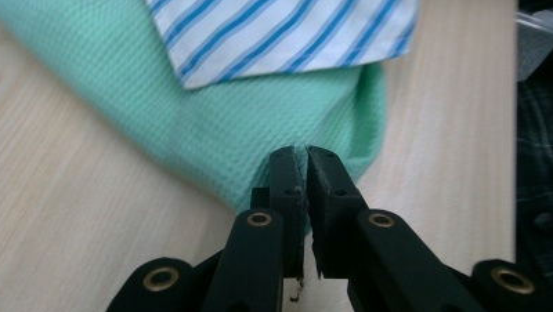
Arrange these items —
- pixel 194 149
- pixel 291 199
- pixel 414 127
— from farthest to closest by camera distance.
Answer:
pixel 414 127
pixel 194 149
pixel 291 199

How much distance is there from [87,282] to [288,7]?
12.2 cm

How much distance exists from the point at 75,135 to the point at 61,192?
0.024 metres

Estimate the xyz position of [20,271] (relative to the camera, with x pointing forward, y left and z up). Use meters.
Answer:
(0.104, 0.090, -0.040)

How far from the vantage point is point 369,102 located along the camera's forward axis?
0.123 m

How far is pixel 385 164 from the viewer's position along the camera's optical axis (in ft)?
0.435

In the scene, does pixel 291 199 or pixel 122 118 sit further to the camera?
pixel 122 118

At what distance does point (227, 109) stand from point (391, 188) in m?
0.077

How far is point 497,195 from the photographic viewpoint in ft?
0.438

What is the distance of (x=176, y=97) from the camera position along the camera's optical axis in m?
0.107

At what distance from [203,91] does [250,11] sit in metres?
0.033

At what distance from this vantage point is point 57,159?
0.118 metres

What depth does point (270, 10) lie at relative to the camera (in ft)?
0.352

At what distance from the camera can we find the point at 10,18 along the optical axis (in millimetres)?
123

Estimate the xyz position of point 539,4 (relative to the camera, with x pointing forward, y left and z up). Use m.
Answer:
(1.247, -1.099, 0.632)

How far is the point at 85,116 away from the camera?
0.411 ft

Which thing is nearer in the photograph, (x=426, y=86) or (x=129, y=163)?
(x=129, y=163)

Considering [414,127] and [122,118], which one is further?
[414,127]

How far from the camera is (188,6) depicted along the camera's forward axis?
0.360ft

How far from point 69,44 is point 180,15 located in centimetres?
4.7

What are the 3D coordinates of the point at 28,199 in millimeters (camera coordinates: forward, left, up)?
(112, 94, -17)

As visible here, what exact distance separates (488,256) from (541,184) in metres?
0.145

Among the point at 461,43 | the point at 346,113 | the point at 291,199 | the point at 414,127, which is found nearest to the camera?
the point at 291,199
